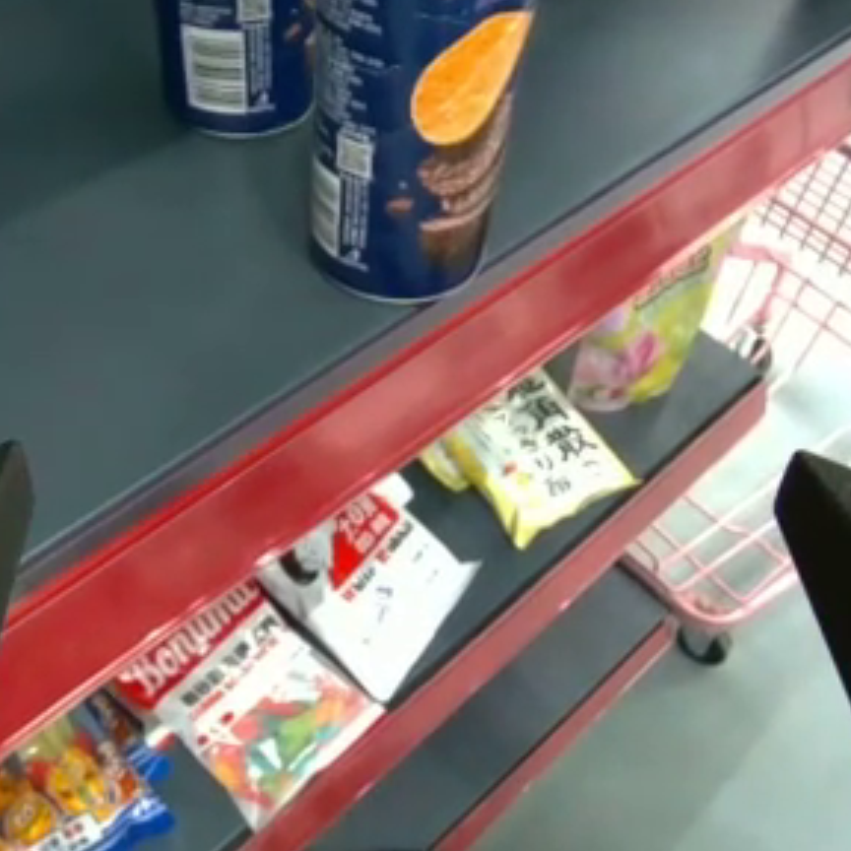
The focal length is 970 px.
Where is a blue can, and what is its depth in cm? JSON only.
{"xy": [421, 33], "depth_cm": 28.3}
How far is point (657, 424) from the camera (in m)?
0.887
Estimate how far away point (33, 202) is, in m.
0.383
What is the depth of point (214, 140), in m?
0.409
